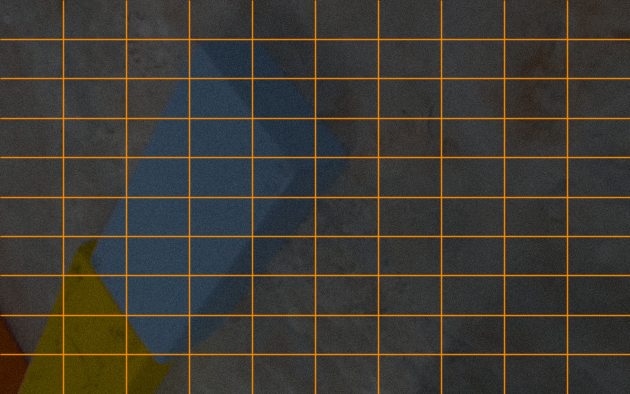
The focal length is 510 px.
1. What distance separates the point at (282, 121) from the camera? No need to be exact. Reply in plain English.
Its depth is about 9 centimetres.
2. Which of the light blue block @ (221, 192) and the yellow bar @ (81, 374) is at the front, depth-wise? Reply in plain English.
The light blue block.
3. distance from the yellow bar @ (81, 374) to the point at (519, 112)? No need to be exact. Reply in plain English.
They're about 12 centimetres apart.
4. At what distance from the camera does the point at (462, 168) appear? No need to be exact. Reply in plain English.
Estimated at 8 centimetres.
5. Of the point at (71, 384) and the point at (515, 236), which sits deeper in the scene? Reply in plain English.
The point at (71, 384) is the farther one.
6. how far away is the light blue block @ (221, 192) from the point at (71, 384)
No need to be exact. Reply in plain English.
Roughly 8 centimetres.
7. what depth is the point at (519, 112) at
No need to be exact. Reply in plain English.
It's 7 centimetres away.
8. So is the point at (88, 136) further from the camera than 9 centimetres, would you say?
yes
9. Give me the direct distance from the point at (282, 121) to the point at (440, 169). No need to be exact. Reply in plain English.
Around 3 centimetres, point to point.
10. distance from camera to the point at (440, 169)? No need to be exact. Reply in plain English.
Depth: 8 centimetres.
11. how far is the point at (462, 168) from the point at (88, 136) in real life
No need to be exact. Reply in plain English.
I'd say 10 centimetres.
